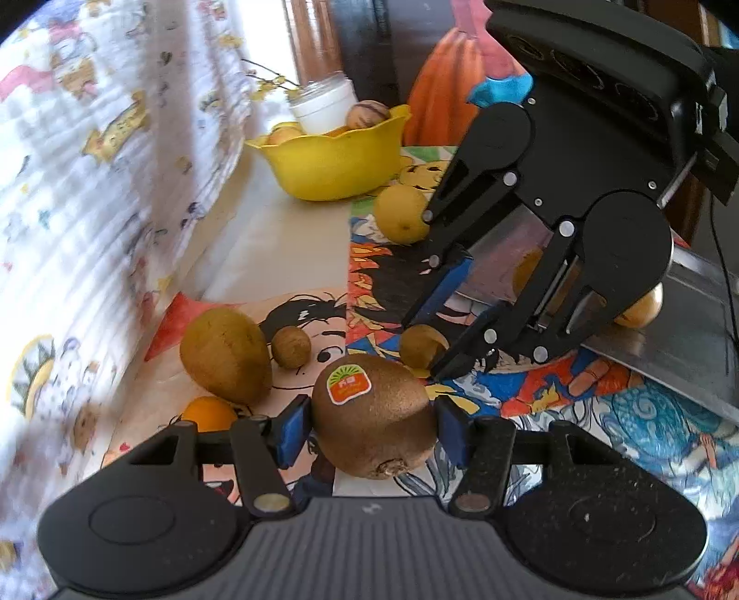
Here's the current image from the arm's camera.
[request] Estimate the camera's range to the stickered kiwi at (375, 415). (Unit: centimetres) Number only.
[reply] 13.1
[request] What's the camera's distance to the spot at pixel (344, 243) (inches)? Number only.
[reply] 13.2
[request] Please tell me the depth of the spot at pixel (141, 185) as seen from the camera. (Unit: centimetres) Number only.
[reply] 15.9
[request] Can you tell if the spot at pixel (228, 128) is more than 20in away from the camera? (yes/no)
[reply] no
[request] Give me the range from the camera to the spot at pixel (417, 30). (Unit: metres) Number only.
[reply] 0.544
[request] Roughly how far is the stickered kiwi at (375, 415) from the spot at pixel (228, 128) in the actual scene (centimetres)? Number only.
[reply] 34.1
